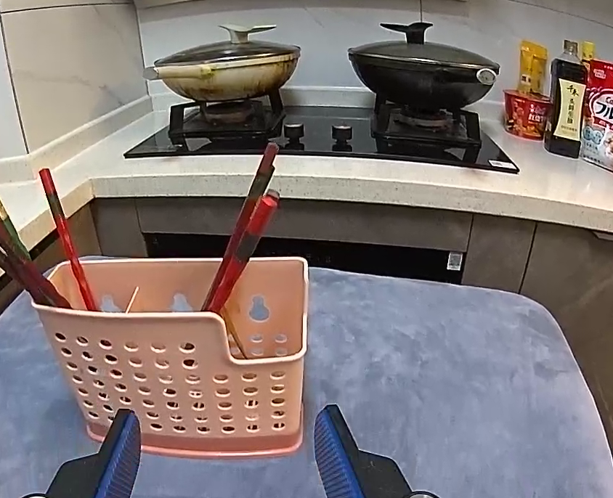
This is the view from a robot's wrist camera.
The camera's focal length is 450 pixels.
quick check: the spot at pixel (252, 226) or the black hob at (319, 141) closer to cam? the spot at pixel (252, 226)
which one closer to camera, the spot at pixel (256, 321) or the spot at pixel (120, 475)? the spot at pixel (120, 475)
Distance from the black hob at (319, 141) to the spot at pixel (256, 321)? 60.6 cm
